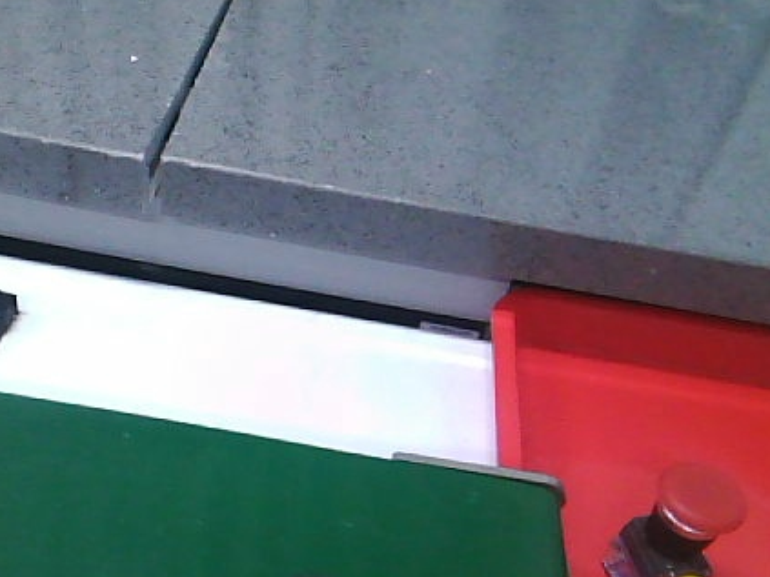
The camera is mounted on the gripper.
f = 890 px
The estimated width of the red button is 38 mm.
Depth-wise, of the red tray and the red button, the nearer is the red button.
